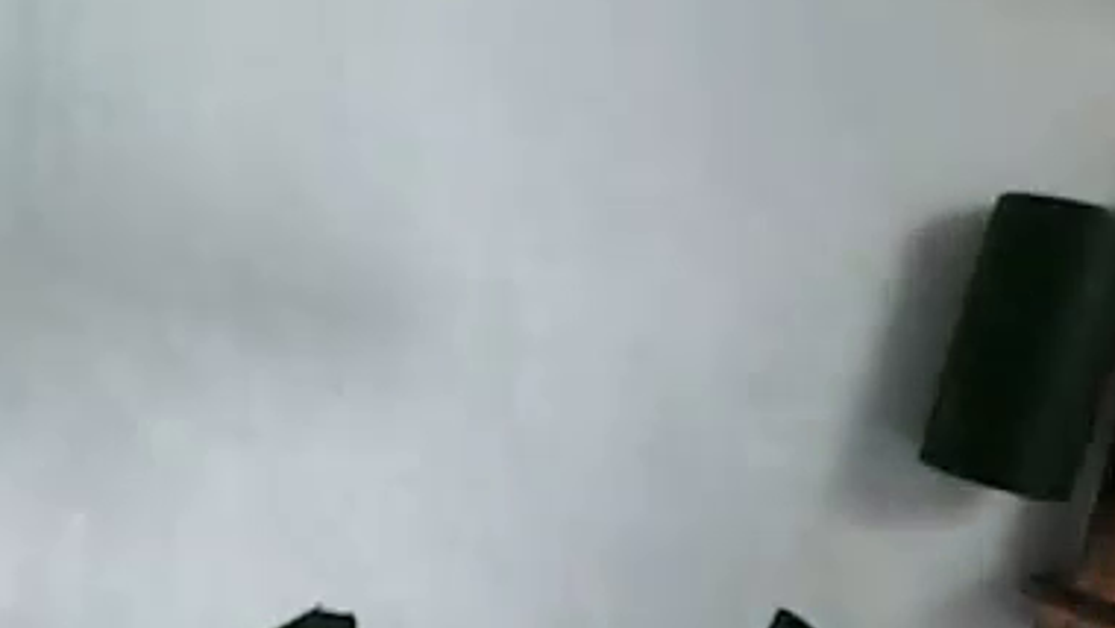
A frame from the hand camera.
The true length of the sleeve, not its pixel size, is 35mm.
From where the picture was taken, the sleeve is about 159mm away.
